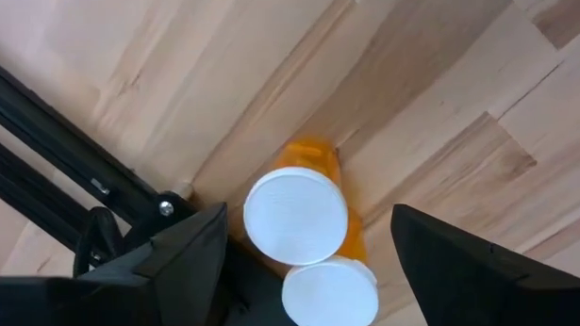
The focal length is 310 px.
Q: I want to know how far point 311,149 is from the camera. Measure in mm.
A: roughly 189 mm
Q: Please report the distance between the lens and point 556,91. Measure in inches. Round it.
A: roughly 7 in
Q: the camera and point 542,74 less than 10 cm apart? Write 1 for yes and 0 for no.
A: 0
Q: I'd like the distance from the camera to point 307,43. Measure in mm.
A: roughly 177 mm
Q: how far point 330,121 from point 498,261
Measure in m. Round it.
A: roughly 0.14 m
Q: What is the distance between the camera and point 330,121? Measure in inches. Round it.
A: roughly 8 in
